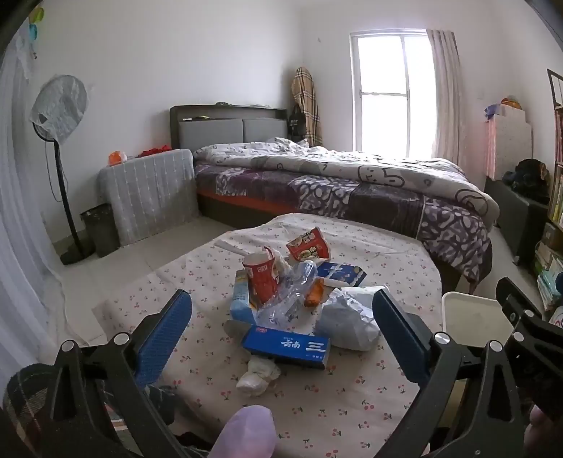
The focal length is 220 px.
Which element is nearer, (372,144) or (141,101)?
(141,101)

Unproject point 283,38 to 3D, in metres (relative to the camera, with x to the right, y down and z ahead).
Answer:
(0.024, -2.637, 2.256)

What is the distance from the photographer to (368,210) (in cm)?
74.0

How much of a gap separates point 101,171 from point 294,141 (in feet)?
7.15

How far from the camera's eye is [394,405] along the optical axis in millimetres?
188

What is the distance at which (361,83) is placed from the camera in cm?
234.9

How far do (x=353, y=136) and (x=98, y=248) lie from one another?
2963 millimetres

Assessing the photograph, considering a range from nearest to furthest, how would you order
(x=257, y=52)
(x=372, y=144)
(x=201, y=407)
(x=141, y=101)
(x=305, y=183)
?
(x=201, y=407), (x=305, y=183), (x=141, y=101), (x=257, y=52), (x=372, y=144)

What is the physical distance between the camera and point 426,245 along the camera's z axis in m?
0.61

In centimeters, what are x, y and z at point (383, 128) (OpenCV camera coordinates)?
(130.0, -128.4, 242.6)

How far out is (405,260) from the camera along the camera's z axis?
1.619 feet

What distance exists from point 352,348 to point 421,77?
9.708 feet

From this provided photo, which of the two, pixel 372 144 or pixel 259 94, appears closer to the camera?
pixel 259 94

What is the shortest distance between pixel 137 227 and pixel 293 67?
2787mm

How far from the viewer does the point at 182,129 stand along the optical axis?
160.5 centimetres

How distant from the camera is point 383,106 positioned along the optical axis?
231.8cm

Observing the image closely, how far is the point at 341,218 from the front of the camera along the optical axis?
2.683 ft

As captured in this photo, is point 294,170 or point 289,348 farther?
point 294,170

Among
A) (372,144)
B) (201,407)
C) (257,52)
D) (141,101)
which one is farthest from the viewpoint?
(372,144)

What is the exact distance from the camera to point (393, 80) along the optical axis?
6.806ft

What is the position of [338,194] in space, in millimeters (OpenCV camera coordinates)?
(215, -130, 811)

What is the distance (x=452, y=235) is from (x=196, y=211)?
5.058ft

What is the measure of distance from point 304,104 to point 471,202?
2.51 m
